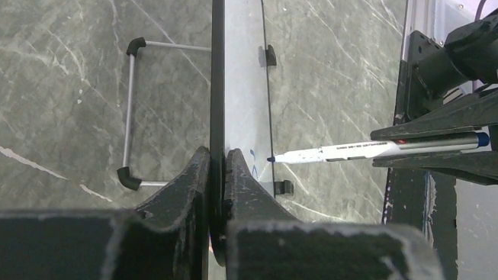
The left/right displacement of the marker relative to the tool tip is 137 mm right.
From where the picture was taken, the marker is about 189 mm away.
